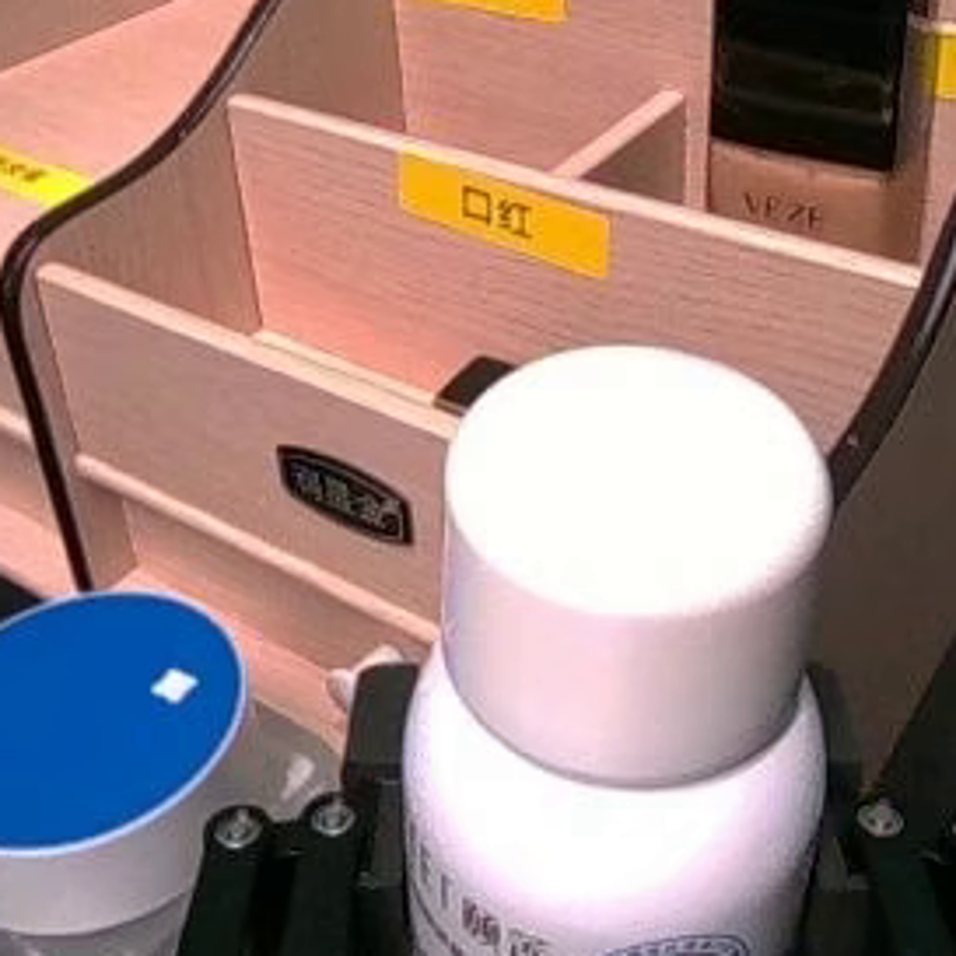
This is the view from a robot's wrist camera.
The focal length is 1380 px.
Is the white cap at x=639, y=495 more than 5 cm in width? no
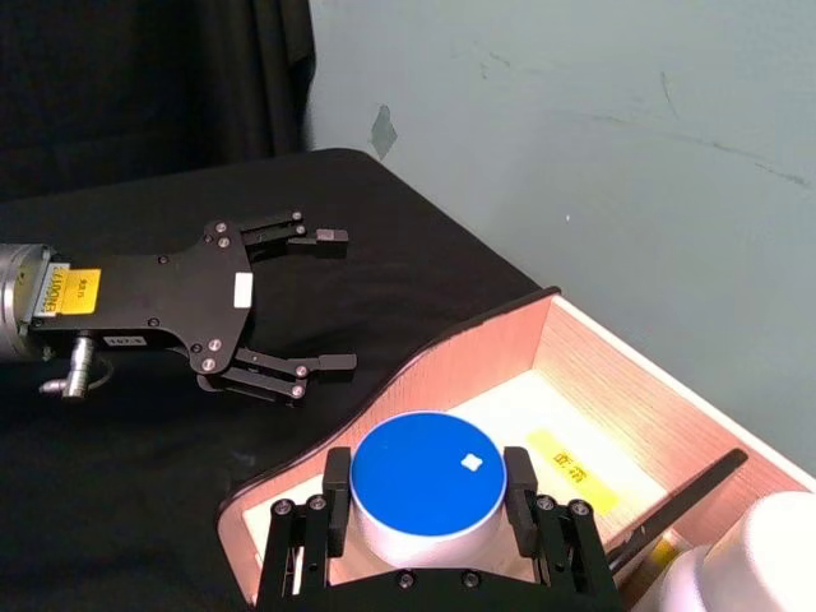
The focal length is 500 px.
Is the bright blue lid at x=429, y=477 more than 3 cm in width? yes
